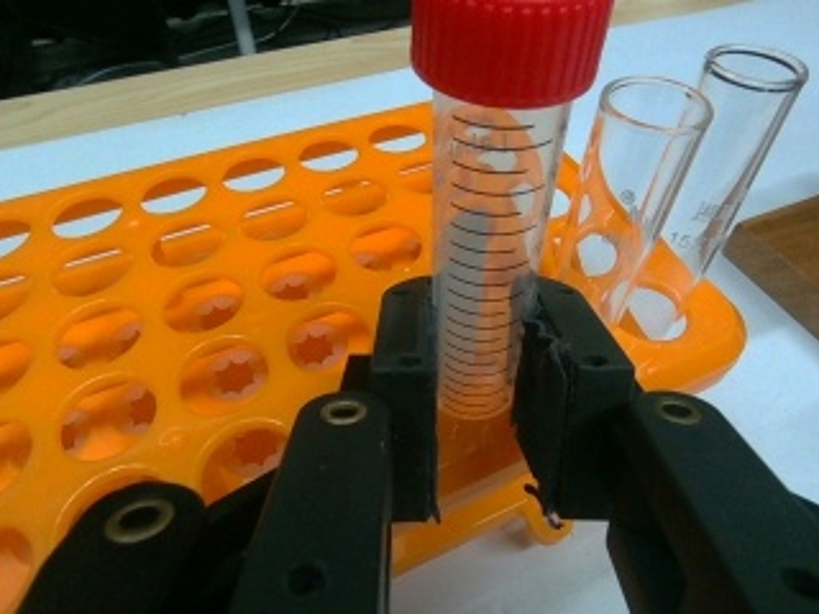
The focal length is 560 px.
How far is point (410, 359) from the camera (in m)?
0.078
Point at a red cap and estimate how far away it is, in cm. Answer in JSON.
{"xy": [505, 55], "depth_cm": 4.8}
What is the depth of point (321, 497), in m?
0.057
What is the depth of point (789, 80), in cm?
8.6
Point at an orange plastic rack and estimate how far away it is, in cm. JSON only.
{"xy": [124, 313], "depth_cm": 12.6}
